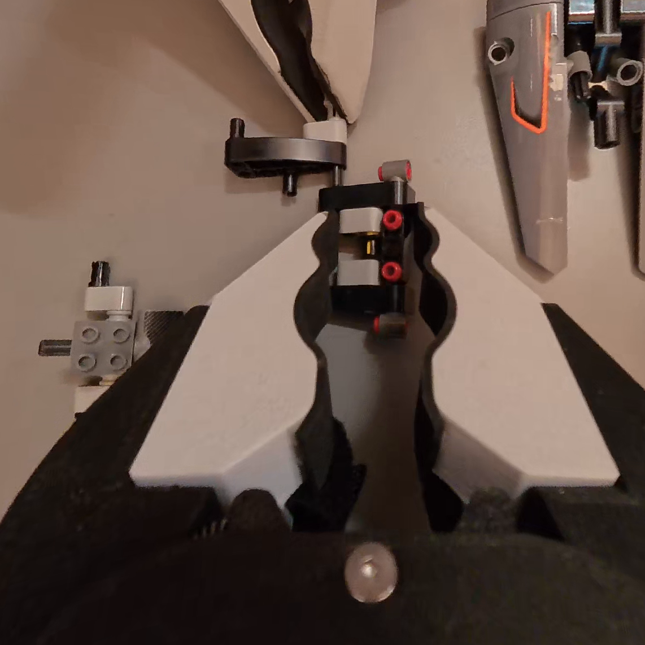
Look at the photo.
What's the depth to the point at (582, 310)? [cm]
13.8
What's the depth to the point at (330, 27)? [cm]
12.1
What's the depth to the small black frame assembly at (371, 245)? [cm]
14.1
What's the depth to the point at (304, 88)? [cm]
14.2
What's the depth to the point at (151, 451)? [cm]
7.2
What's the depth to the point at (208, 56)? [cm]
16.6
